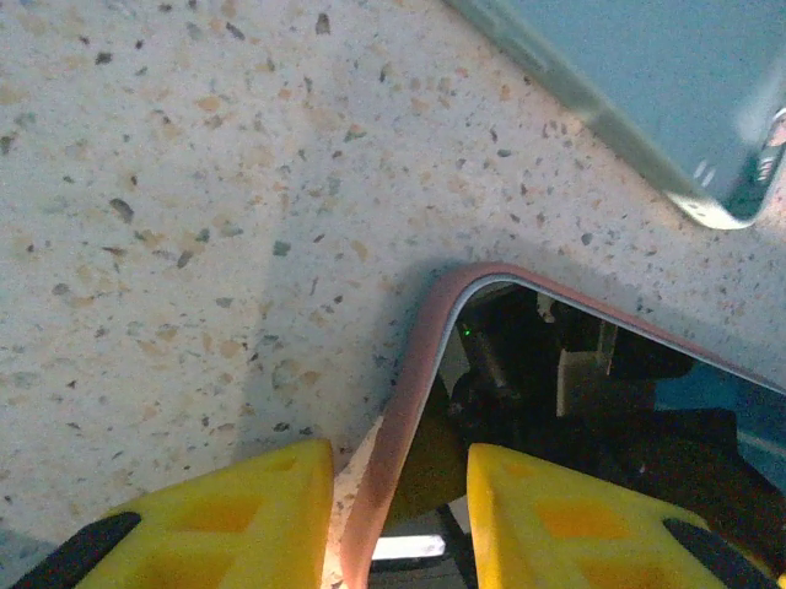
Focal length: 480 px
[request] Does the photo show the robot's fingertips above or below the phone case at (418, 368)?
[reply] Below.
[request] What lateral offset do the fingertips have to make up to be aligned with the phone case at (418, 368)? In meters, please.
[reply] Right: 0.003 m.
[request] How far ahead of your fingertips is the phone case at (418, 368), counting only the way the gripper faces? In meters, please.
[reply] 0.007 m.
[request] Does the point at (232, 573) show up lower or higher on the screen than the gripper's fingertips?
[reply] Lower.
